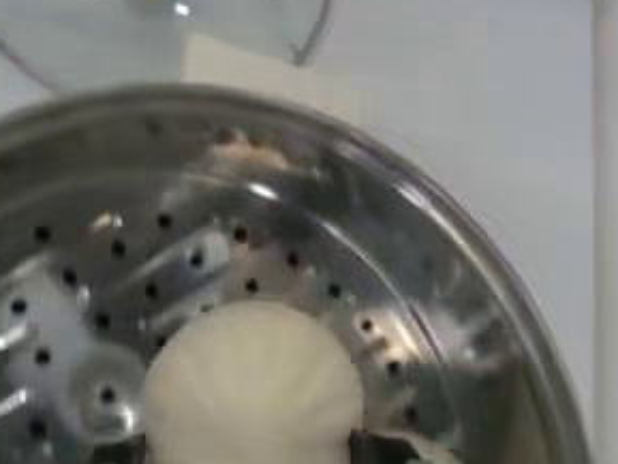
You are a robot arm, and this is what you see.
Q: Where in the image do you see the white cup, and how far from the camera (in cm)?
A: White cup not visible
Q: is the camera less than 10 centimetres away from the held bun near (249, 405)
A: No
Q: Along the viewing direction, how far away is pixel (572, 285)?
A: 57.2 centimetres
